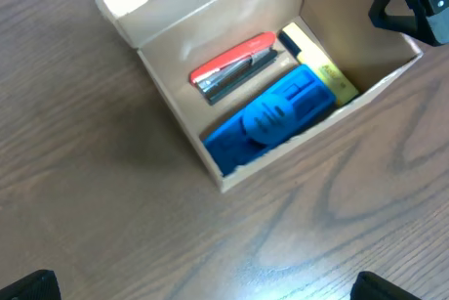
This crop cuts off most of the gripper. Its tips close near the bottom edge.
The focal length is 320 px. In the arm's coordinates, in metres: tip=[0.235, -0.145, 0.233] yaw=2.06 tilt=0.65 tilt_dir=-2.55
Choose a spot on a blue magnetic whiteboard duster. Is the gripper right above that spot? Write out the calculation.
Blue magnetic whiteboard duster: at (298, 98)
Where the gripper would land: (218, 252)
Offset right in the picture ≈ 0.083 m
Offset up in the picture ≈ 0.156 m
Picture right, in the arm's axes = (cos(yaw), sin(yaw)) = (cos(2.06), sin(2.06)) = (-0.470, 0.883)
Picture up, in the arm's axes = (-sin(yaw), cos(yaw)) = (-0.883, -0.470)
Move = offset right × picture right + offset up × picture up = 0.083 × (-0.470, 0.883) + 0.156 × (-0.883, -0.470) = (-0.177, 0.000) m
New position = tip + move = (0.235, -0.145) + (-0.177, 0.000) = (0.058, -0.145) m
Distance to move = √((-0.177)² + 0.000²) = 0.177 m
Lined up (within 0.02 m)? 0.177 ≥ 0.02, so no
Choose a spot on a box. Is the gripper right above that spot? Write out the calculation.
Box: at (358, 49)
Where the gripper would land: (218, 252)
Offset right in the picture ≈ 0.136 m
Offset up in the picture ≈ 0.191 m
Picture right, in the arm's axes = (cos(yaw), sin(yaw)) = (cos(2.06), sin(2.06)) = (-0.470, 0.883)
Picture up, in the arm's axes = (-sin(yaw), cos(yaw)) = (-0.883, -0.470)
Move = offset right × picture right + offset up × picture up = 0.136 × (-0.470, 0.883) + 0.191 × (-0.883, -0.470) = (-0.233, 0.030) m
New position = tip + move = (0.235, -0.145) + (-0.233, 0.030) = (0.002, -0.115) m
Distance to move = √((-0.233)² + 0.030²) = 0.235 m
Lined up (within 0.02 m)? 0.235 ≥ 0.02, so no
